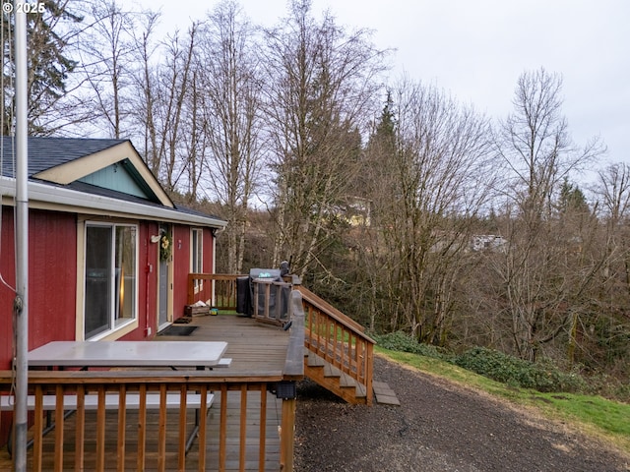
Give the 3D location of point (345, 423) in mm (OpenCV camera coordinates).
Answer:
(363, 2267, 4559)

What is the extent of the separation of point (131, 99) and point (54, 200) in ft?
50.1

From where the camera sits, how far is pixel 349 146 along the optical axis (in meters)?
13.4

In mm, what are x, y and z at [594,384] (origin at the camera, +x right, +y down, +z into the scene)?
(7250, 3874, 9797)

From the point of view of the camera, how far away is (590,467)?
4.67 metres

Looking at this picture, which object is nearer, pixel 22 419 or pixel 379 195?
pixel 22 419

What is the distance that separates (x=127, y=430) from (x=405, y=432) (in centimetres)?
309

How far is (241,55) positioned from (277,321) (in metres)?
10.8

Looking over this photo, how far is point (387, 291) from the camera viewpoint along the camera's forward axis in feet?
49.7

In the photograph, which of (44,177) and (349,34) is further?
(349,34)

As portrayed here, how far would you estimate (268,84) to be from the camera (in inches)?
513

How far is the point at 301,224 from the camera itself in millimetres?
13469

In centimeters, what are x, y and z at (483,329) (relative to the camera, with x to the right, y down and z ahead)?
(618, 344, 1380)

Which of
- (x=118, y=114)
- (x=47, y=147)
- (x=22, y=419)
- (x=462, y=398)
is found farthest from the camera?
(x=118, y=114)

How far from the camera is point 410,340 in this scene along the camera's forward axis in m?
11.1

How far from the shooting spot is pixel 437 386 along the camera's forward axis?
22.7ft

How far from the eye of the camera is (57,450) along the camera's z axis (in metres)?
2.33

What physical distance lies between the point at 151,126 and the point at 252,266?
7.41 meters

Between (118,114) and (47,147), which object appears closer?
(47,147)

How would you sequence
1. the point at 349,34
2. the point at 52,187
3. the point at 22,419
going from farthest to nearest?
the point at 349,34 → the point at 52,187 → the point at 22,419

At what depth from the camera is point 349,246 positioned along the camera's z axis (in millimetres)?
16297

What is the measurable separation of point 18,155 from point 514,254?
13.3 meters

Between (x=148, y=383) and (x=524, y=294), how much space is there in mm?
12905
